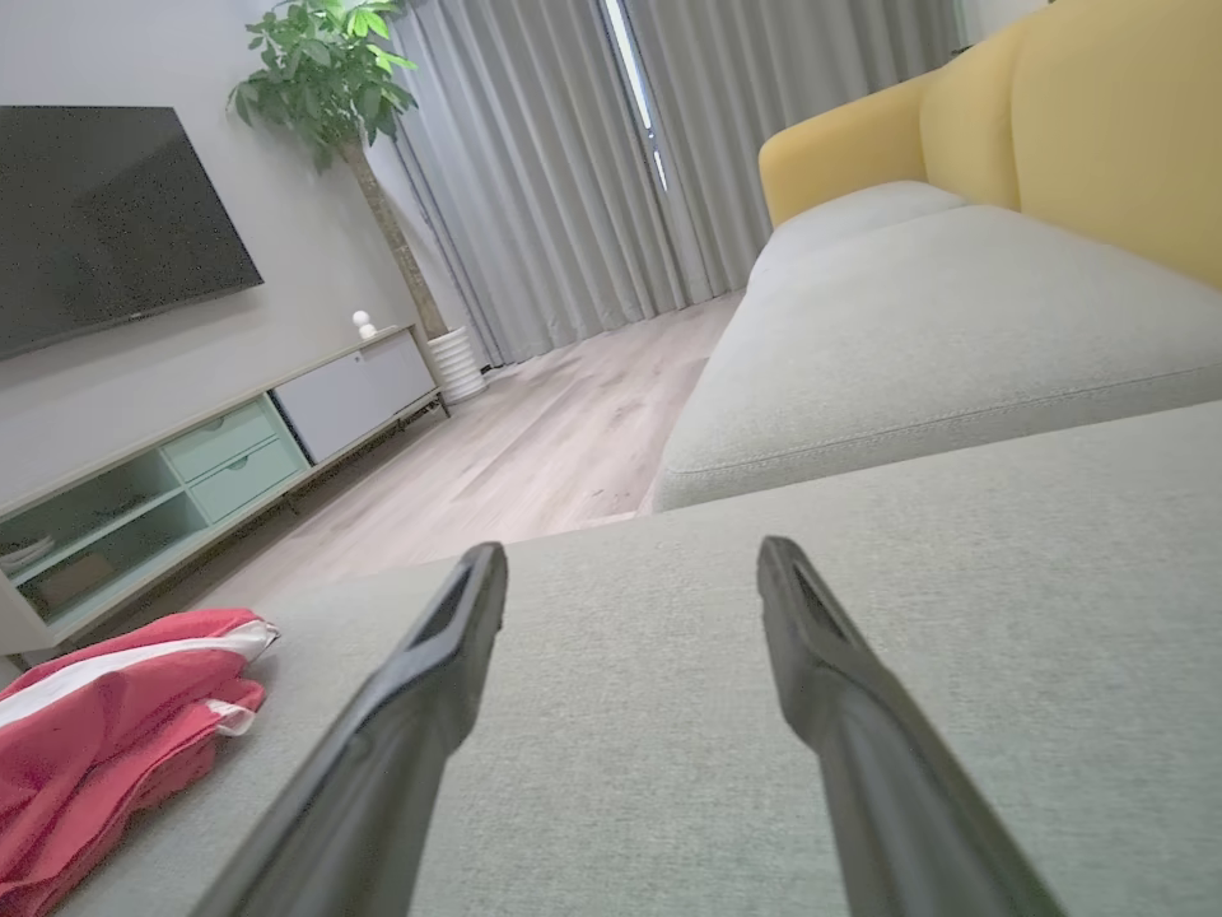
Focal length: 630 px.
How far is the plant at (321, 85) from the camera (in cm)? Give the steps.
Actual size ≈ 67.8 cm
Edges: (238, 85), (397, 85)
Apparent size = 397 - 238 = 159 px
Distance from the camera = focal length · actual size / apparent size = 630 · 67.8 / 159 = 268.6 cm
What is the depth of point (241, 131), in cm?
271.4
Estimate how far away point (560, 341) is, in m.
3.955
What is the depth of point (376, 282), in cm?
334.6
